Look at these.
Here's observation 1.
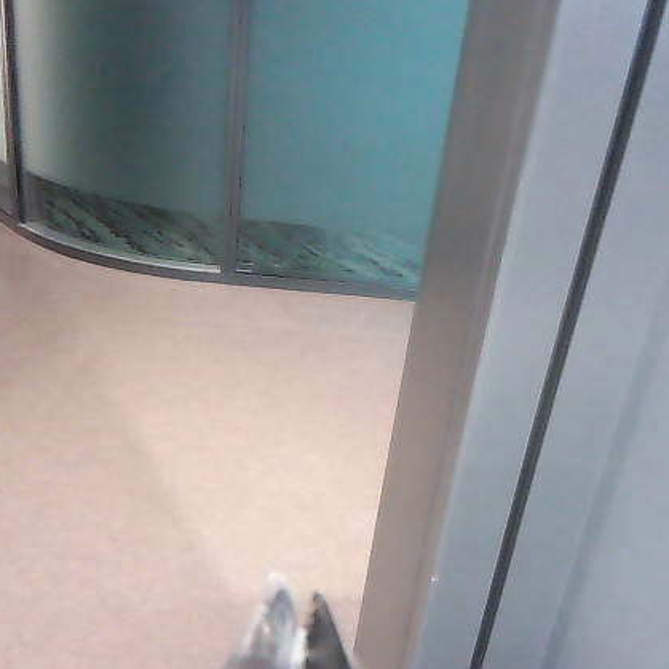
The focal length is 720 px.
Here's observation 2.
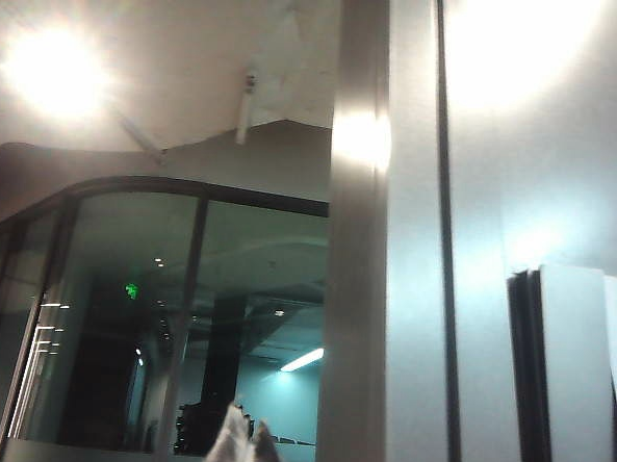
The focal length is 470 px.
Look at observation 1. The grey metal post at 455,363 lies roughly 0.151 meters from the fingertips.
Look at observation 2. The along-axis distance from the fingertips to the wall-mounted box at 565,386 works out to 0.071 meters.
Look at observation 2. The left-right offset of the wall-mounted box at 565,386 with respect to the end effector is 0.113 meters to the right.
